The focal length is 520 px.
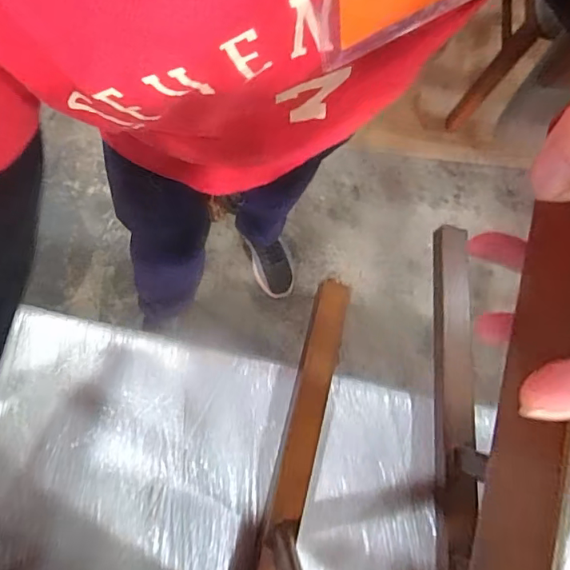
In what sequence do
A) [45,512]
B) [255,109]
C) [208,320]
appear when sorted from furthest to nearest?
[208,320] → [45,512] → [255,109]

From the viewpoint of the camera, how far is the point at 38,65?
20.7 cm

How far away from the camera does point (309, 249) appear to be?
1.412 metres

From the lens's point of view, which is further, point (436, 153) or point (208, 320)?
point (436, 153)

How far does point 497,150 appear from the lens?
142.9cm

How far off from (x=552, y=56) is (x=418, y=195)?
0.477m

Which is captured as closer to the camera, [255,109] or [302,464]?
[255,109]

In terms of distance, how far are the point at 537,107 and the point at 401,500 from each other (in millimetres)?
1052

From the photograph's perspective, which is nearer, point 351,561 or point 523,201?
point 351,561

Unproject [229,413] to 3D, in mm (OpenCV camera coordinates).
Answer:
(-67, 144, 624)

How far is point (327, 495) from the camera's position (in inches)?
24.21

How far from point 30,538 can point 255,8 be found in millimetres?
585

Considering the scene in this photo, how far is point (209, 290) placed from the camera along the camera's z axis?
134.8 centimetres

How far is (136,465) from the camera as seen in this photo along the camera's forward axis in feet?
1.949

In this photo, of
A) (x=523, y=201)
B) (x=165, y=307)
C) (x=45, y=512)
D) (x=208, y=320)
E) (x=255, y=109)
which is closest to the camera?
(x=255, y=109)

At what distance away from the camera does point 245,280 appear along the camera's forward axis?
1378 millimetres

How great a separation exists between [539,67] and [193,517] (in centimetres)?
113.6

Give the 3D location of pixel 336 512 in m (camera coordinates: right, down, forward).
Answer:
(0.051, 0.238, 0.613)

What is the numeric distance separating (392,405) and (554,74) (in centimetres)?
89.4

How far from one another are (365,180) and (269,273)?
1.318 ft

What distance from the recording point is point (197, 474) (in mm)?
603

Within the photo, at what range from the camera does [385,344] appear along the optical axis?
4.562 feet

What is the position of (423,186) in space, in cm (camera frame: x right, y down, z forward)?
(39.2, -29.3, 154.3)
